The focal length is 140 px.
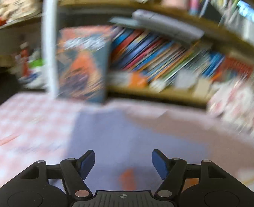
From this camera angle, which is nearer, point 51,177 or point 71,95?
point 51,177

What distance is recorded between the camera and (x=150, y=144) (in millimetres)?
289

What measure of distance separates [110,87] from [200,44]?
395 millimetres

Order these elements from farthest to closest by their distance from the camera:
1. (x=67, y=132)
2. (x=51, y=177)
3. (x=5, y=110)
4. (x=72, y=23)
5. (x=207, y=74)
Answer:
(x=72, y=23), (x=207, y=74), (x=5, y=110), (x=67, y=132), (x=51, y=177)

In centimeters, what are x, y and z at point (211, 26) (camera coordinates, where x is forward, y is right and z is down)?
(36.3, 28.5, -26.8)

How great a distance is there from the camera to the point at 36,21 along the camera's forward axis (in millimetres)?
519

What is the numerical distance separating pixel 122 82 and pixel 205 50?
35.6cm

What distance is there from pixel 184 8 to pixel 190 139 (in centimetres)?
37.9

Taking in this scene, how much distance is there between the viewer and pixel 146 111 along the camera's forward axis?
42.5cm

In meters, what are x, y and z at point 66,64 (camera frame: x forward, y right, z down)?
(0.394, -0.183, -0.123)

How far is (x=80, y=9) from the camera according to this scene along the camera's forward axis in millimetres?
431

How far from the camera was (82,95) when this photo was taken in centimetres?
41.2

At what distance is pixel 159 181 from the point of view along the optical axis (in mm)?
203

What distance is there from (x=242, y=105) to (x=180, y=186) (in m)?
0.489

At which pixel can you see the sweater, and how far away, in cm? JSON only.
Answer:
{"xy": [123, 135], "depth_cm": 30.4}

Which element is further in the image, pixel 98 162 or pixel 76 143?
pixel 76 143

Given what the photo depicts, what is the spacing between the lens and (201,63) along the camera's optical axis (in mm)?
483

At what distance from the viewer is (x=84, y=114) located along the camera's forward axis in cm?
36.3
